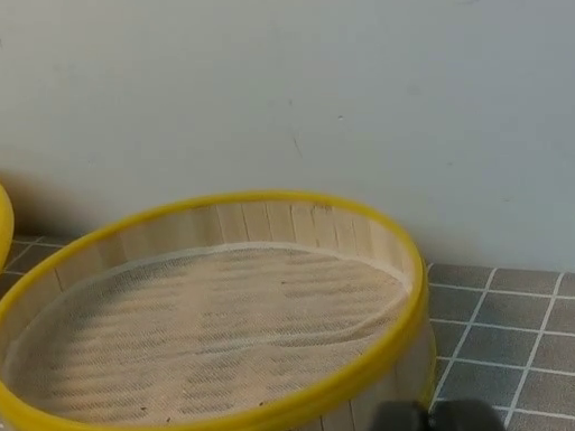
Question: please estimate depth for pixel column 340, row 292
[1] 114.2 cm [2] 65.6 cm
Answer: [2] 65.6 cm

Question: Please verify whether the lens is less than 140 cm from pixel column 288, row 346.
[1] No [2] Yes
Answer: [2] Yes

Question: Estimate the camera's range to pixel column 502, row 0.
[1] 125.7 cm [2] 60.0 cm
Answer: [2] 60.0 cm

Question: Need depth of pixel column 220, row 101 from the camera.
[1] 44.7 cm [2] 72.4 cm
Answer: [2] 72.4 cm

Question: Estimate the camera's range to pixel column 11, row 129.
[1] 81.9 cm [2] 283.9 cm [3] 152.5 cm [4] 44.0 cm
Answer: [1] 81.9 cm

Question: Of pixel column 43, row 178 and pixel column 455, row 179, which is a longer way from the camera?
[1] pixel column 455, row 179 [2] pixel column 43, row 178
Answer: [2] pixel column 43, row 178

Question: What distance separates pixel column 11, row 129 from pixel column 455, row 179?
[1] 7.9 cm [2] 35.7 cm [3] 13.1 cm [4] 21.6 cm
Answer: [2] 35.7 cm

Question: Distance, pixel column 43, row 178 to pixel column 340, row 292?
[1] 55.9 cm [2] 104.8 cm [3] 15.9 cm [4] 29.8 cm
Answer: [4] 29.8 cm

